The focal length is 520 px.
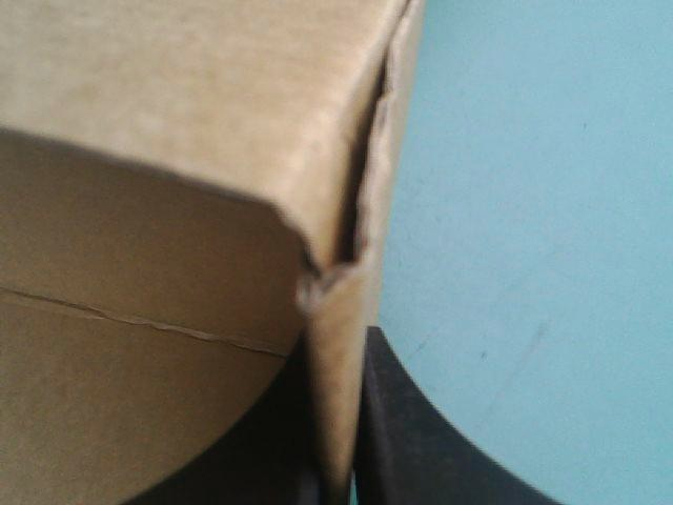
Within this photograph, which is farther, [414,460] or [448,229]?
[448,229]

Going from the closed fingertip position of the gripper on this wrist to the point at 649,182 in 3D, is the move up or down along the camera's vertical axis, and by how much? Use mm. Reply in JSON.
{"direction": "up", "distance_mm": 63}

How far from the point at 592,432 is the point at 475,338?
8.5 centimetres

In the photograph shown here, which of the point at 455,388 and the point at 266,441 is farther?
the point at 455,388

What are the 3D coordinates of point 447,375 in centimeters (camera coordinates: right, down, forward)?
(6.7, 8.8, 31.3)

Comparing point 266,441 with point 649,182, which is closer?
point 266,441

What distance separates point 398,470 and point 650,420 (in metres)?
0.32

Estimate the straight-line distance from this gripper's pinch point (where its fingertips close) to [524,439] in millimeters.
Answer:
231

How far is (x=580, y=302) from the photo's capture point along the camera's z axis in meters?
0.33

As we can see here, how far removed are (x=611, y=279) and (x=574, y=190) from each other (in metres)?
0.06

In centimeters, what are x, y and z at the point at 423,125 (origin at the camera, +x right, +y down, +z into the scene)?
(6.0, -7.0, 35.3)

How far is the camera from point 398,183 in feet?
1.12

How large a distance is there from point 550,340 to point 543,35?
0.21 meters

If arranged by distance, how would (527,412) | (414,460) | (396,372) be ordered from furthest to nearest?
(527,412)
(396,372)
(414,460)

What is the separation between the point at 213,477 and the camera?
0.06 metres

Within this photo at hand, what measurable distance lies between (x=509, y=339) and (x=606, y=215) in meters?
0.11

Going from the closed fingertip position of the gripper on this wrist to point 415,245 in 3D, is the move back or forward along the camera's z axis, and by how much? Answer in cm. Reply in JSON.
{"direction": "forward", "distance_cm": 21.0}

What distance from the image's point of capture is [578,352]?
32.1 centimetres

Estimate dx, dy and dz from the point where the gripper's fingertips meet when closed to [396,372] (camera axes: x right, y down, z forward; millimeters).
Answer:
(10, -6, -27)

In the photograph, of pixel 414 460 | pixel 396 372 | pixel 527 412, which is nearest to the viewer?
pixel 414 460

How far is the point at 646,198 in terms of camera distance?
0.35 m

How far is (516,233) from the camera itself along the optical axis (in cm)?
33.8

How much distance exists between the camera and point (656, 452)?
0.31m

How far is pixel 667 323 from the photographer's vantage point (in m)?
0.33

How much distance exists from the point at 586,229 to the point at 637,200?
1.67 inches

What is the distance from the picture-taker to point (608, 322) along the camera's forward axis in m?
0.33

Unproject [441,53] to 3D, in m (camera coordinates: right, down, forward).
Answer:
(0.074, -0.123, 0.367)
